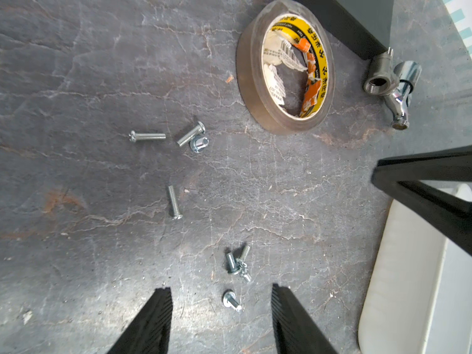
To bring the tool in line with the tape roll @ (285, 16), nudge it right.
In the gripper's forward direction, the gap from the tips to the tape roll measures 145 mm.
